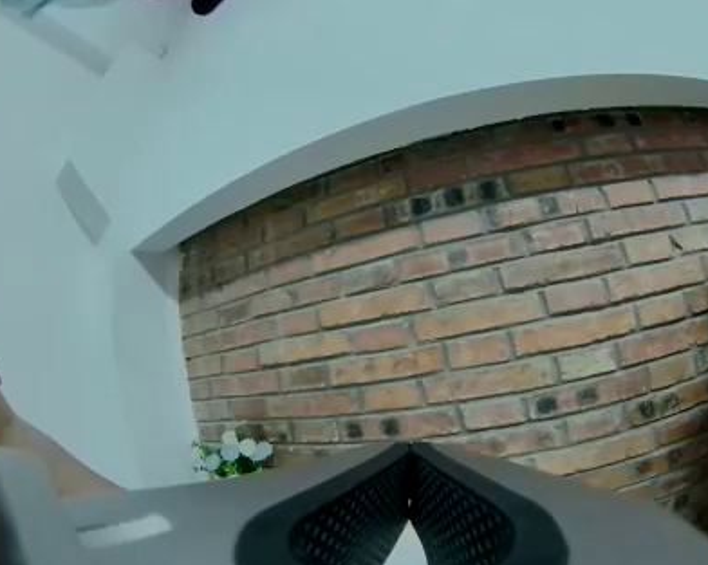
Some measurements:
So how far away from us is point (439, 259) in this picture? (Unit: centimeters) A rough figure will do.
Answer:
49 centimeters
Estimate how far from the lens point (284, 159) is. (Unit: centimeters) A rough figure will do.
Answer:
50 centimeters
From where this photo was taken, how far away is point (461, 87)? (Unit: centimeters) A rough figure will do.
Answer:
37 centimeters
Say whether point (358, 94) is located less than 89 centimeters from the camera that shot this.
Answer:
yep
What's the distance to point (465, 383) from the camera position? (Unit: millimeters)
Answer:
432 millimeters
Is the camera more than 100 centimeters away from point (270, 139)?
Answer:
nope
